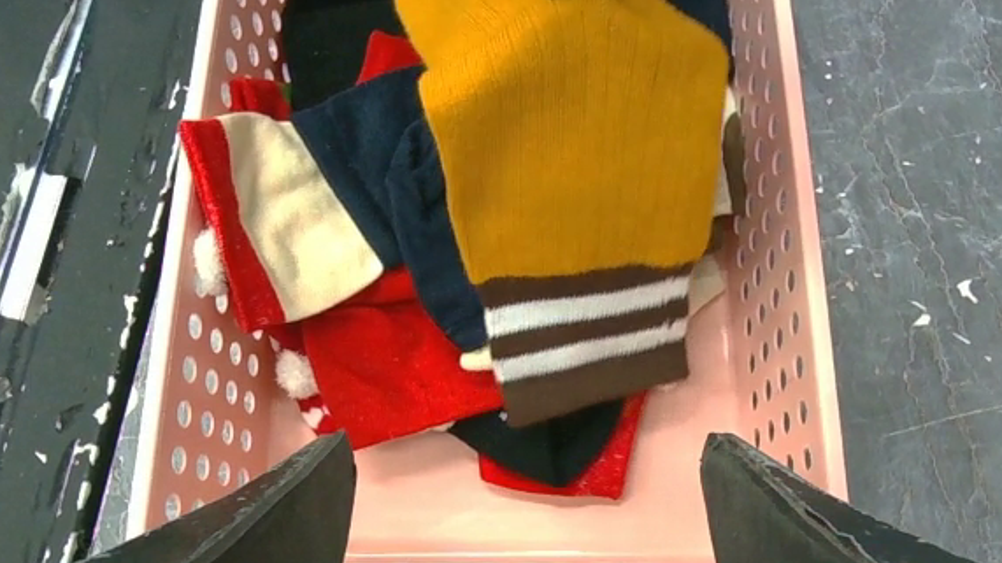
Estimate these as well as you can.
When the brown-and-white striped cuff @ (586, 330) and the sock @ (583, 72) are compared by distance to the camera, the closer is the sock.
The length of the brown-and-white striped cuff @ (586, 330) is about 3 inches.
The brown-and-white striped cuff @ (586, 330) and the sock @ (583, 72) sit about 4 inches from each other.
